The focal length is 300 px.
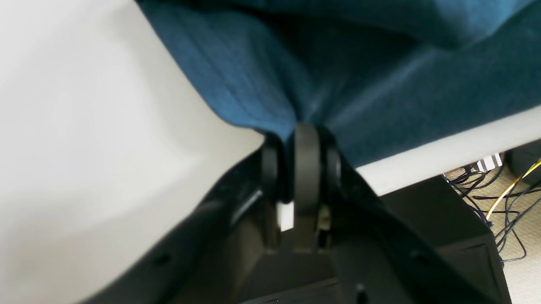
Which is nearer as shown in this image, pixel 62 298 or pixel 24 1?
pixel 24 1

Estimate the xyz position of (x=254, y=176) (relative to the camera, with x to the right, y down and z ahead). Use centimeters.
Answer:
(-0.5, 0.8, 9.1)

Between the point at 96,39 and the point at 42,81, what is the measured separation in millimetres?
34

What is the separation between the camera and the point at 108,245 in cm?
16.3

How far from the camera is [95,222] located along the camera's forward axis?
15.8 cm

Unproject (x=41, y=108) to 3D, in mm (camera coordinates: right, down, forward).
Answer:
(-100, -19, 139)

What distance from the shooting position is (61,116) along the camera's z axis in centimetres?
13.8

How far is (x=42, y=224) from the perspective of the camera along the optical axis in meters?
0.167

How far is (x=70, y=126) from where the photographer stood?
0.139 meters

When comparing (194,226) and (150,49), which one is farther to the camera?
(150,49)

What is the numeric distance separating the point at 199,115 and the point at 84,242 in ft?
0.339

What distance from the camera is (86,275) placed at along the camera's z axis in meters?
0.176

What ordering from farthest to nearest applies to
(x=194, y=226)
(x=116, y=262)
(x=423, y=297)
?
(x=116, y=262)
(x=194, y=226)
(x=423, y=297)

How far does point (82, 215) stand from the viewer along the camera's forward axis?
158mm

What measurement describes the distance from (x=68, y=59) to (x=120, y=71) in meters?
0.023

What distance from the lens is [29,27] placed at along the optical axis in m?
0.126

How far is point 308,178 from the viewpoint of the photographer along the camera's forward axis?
88mm

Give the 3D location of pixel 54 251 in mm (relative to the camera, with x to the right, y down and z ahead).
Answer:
(-120, 56, 173)

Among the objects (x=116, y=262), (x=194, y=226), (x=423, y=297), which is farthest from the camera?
(x=116, y=262)

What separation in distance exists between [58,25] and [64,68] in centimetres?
1.6

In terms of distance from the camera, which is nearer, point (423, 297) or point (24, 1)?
point (423, 297)

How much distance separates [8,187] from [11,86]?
57mm

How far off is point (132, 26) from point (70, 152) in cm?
6.8
